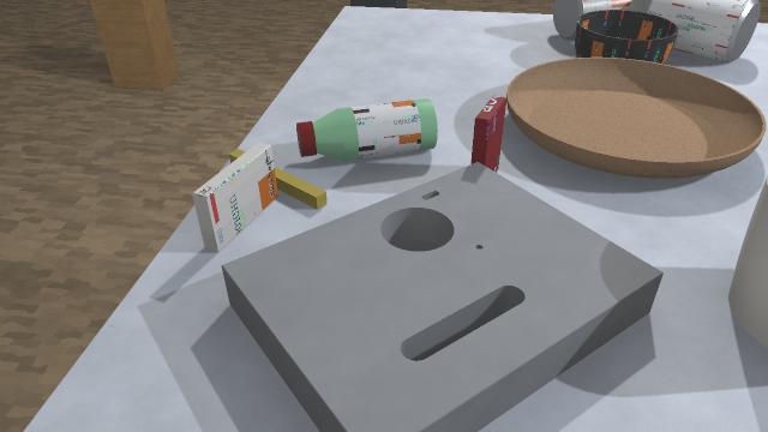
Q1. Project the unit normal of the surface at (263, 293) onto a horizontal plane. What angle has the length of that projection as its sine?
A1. 0°

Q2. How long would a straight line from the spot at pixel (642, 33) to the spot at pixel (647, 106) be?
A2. 17 centimeters

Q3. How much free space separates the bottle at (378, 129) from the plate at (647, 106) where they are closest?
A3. 8 centimeters

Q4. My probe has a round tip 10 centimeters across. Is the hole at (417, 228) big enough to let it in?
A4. No

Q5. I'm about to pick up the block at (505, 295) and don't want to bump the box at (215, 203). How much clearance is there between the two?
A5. 5 centimeters

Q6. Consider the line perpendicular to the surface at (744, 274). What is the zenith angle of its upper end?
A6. 85°

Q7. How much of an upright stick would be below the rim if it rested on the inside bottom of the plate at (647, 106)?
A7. 3 centimeters

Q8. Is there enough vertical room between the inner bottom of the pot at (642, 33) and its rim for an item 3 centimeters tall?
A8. Yes

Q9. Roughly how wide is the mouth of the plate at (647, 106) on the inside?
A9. 22 centimeters

